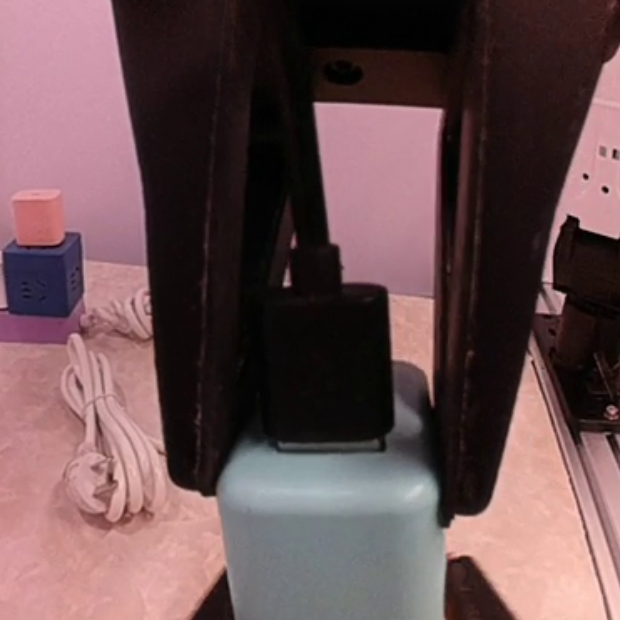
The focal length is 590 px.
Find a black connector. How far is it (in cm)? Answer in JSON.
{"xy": [328, 360], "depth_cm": 6.6}
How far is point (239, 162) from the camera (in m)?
0.061
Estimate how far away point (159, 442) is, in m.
0.379
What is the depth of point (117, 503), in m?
0.293
